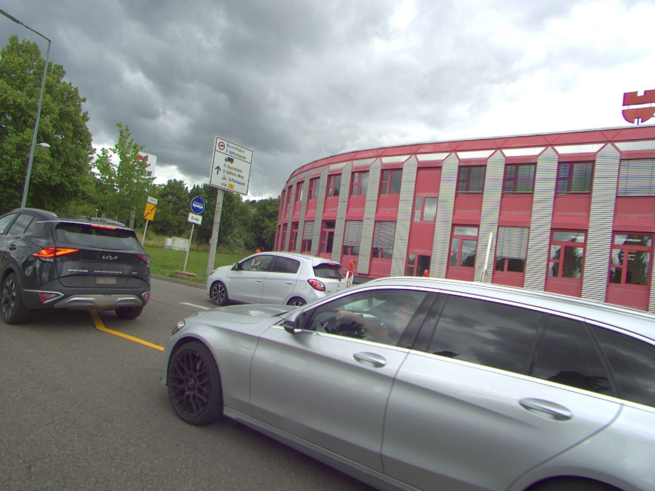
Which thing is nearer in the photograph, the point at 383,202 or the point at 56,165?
the point at 383,202

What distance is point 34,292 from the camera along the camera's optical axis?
5.33m

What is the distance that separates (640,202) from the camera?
15.7 metres

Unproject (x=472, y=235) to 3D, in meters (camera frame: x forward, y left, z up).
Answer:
(19.17, -6.88, 0.42)

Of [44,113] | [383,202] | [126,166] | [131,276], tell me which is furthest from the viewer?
[44,113]

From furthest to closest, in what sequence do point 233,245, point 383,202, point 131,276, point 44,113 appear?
point 233,245 > point 44,113 > point 383,202 > point 131,276

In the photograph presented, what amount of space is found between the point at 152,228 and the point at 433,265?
49.9 meters

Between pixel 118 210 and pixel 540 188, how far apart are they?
742 inches

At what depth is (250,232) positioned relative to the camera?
66.2 metres

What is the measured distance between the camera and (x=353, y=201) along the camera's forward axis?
23677 millimetres

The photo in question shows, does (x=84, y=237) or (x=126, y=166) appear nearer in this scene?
(x=84, y=237)

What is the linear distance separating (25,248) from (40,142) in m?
24.4

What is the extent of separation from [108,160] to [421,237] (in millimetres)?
15458

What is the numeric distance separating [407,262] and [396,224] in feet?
6.70

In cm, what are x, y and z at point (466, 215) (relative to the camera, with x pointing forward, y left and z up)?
(1943, -669, 140)

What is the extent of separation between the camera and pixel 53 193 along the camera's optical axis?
2645 centimetres

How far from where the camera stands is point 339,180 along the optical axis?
28406 millimetres

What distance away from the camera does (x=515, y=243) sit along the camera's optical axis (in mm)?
18023

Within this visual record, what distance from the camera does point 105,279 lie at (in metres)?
5.88

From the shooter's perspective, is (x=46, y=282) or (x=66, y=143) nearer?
(x=46, y=282)

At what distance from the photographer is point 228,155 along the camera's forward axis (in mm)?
15114

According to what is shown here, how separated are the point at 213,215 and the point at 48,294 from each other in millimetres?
54357

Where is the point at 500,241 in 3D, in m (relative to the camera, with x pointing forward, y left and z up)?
(18.38, -7.86, 0.16)
